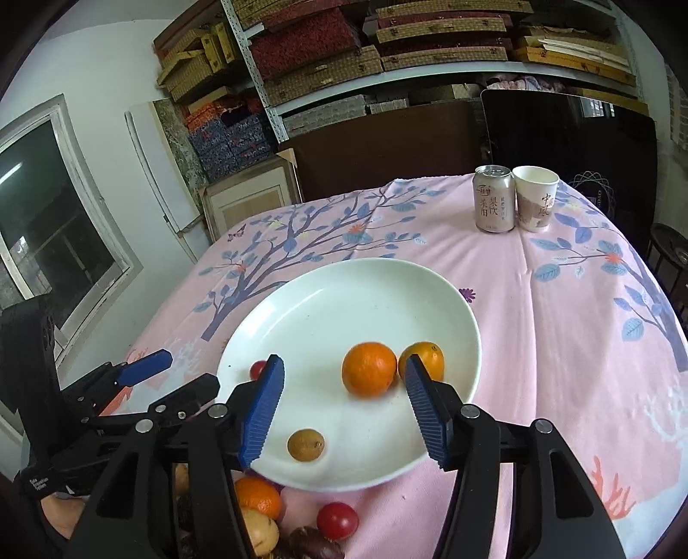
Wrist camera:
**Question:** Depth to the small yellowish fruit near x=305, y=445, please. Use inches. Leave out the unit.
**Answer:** 6.8

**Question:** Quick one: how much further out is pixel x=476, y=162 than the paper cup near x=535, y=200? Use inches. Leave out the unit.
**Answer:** 25.1

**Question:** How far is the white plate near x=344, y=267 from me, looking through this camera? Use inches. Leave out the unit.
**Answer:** 12.8

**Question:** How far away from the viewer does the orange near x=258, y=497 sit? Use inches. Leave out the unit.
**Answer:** 5.8

